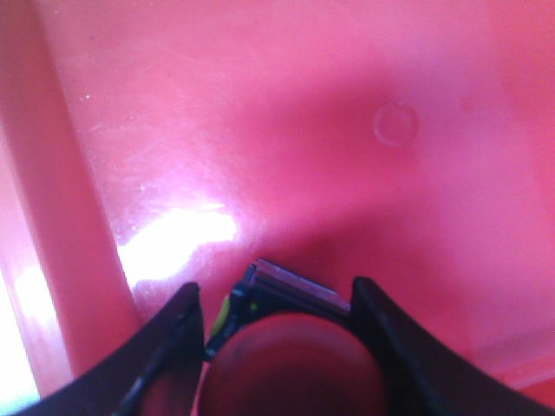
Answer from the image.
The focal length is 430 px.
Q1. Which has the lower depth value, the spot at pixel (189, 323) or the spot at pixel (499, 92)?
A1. Comparing the spot at pixel (189, 323) and the spot at pixel (499, 92), the smaller distance from the camera belongs to the spot at pixel (189, 323).

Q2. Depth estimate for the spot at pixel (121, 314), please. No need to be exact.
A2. The range from the camera to the spot at pixel (121, 314) is 154 mm.

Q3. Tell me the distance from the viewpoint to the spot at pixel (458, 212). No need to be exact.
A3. From where the picture was taken, the spot at pixel (458, 212) is about 163 mm away.

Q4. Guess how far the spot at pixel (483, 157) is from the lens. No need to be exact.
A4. The spot at pixel (483, 157) lies at roughly 163 mm from the camera.

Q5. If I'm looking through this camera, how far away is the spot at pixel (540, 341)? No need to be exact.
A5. The z-distance from the camera to the spot at pixel (540, 341) is 164 mm.

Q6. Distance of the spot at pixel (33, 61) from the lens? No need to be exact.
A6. From the viewpoint of this photo, the spot at pixel (33, 61) is 148 mm away.

